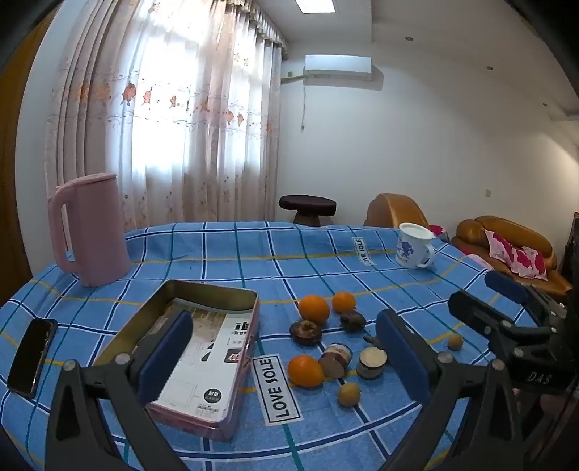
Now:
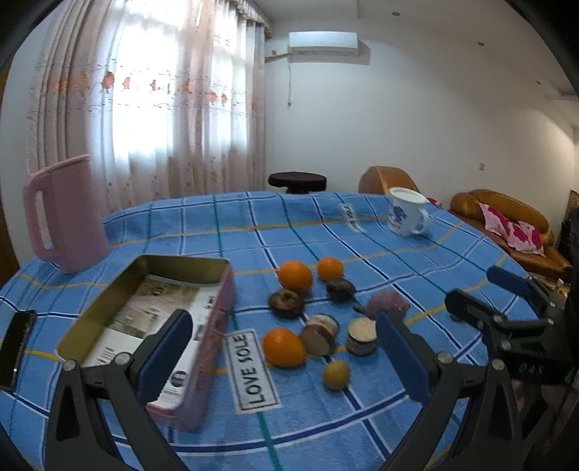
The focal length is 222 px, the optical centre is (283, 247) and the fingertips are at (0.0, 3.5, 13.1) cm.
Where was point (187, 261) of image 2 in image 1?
[215, 289]
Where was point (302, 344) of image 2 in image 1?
[321, 368]
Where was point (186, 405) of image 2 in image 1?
[228, 420]
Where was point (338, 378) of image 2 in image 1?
[350, 397]
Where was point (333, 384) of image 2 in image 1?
[345, 401]
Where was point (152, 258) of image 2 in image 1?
[180, 283]
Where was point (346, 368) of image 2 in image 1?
[357, 389]
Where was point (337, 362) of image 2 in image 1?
[349, 384]
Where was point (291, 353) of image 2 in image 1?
[312, 375]
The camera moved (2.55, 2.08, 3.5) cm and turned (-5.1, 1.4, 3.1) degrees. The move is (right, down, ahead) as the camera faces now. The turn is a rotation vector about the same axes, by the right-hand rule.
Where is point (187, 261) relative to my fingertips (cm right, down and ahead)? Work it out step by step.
Match in image 1: (215, 289)
Lens distortion: too large to triangulate
Estimated depth ≈ 27.5 cm
Right of the camera ≈ -12.7 cm
Down from the camera ≈ 1.9 cm
From the fingertips = (right, down, depth) − fingertips = (-12.7, 1.9, 27.5) − (0.0, 3.5, 13.1) = (-12.7, -1.6, 14.4) cm
Would the fingertips close on that exact spot? no
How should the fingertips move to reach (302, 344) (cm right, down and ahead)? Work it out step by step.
Match in image 1: (321, 368)
Lens distortion: too large to triangulate
Estimated depth ≈ 19.2 cm
Right of the camera ≈ 1.8 cm
Down from the camera ≈ 8.9 cm
From the fingertips = (right, down, depth) − fingertips = (1.8, 8.9, 19.2) − (0.0, 3.5, 13.1) = (1.8, 5.4, 6.1) cm
Would the fingertips close on that exact spot? no
